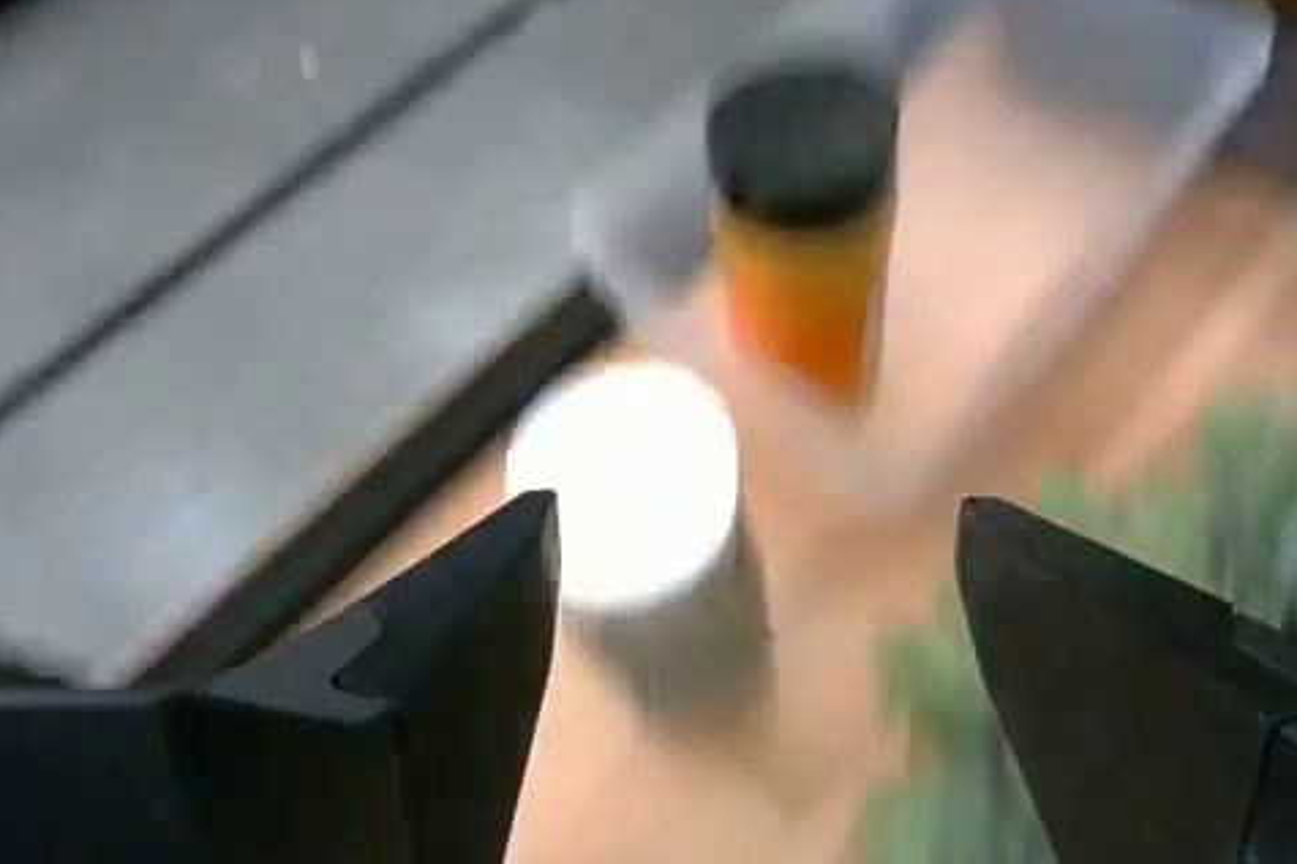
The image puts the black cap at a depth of 7.8 inches.
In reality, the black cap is 1.6 inches wide.
